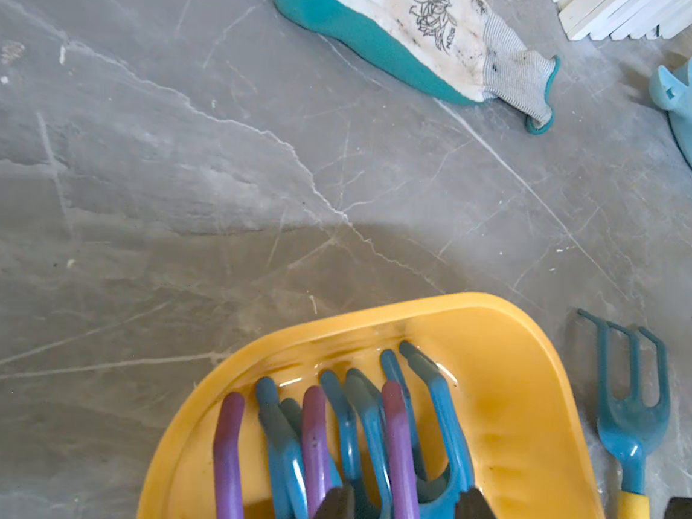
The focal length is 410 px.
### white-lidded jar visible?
No.

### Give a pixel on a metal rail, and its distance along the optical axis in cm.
I can't spot any metal rail.

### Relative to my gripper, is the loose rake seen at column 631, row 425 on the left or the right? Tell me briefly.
Measured against the claw, the loose rake seen at column 631, row 425 lies right.

